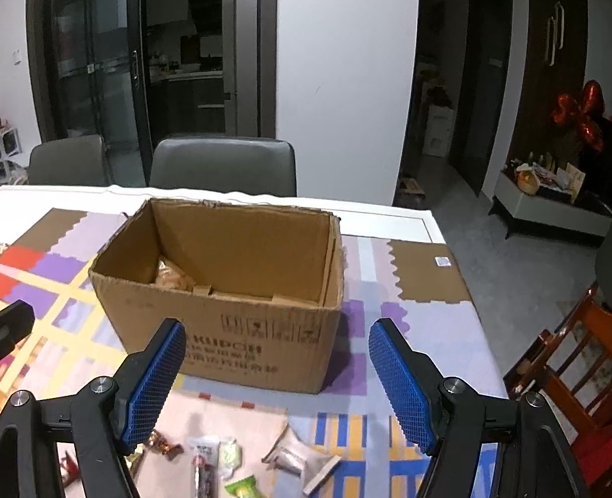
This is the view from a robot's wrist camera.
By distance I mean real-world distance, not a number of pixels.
Q1. how far apart pixel column 460, row 87 and pixel column 277, row 450
A1. 360.9 cm

Q2. From this vantage point, how far off is pixel column 75, row 362?
A2. 30.3 cm

Q3. Nearer to camera: pixel column 296, row 20, or pixel column 365, row 241?
A3. pixel column 365, row 241

Q4. Would pixel column 277, row 450 be more than 20 cm from the camera in this shot?
A4. yes

Q5. What's the camera depth reading for pixel column 141, row 15?
A5. 106.1 cm

Q6. the depth at pixel column 460, row 87?
A6. 275.6 cm

Q7. From the camera, how far is pixel column 458, row 458?
A7. 5.4 cm

Q8. How long would a straight line from pixel column 458, row 458 to pixel column 141, row 15 be?
A8. 178.9 cm

